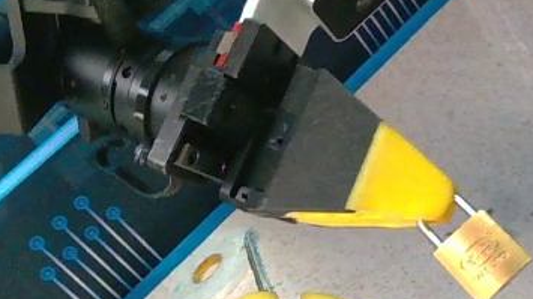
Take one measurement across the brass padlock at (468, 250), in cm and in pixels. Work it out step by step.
Actual size ≈ 2.4 cm
Edges: (446, 271), (497, 224)
Size in the image = √((497 - 446)² + (271 - 224)²) = 69 px
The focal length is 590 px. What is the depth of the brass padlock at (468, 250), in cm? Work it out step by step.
Distance from the camera = focal length · actual size / size in the image = 590 · 2.4 / 69 = 20.5 cm
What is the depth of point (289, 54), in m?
0.24
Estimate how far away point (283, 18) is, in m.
0.25
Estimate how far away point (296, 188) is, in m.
0.22
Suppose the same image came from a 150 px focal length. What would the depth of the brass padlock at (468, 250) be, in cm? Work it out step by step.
Distance from the camera = focal length · actual size / size in the image = 150 · 2.4 / 69 = 5.2 cm
